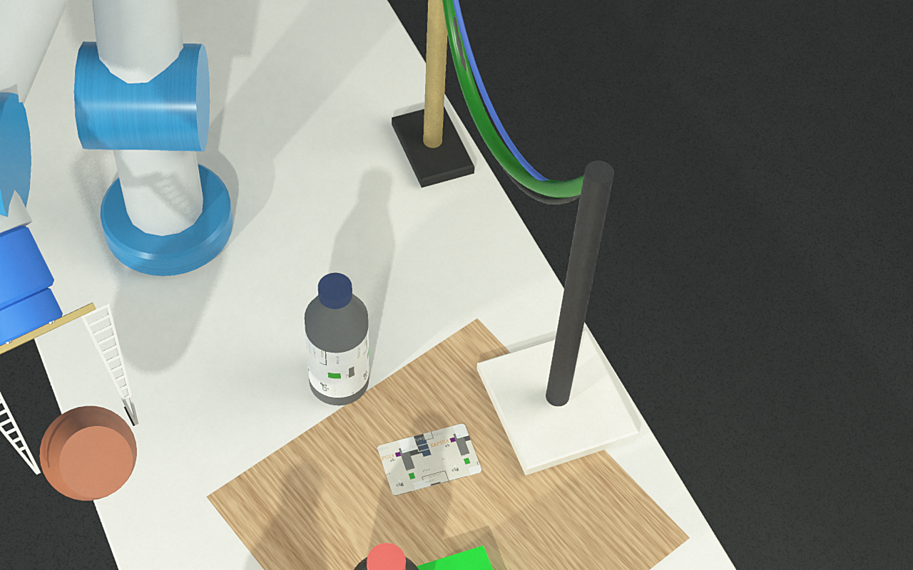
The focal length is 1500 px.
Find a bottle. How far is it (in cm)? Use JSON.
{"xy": [337, 342], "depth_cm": 133.0}
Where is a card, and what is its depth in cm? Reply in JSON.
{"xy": [429, 459], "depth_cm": 138.9}
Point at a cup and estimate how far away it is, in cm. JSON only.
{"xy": [88, 453], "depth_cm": 109.4}
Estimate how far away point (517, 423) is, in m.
1.399
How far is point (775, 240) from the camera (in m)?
2.507
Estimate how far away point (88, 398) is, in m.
1.413
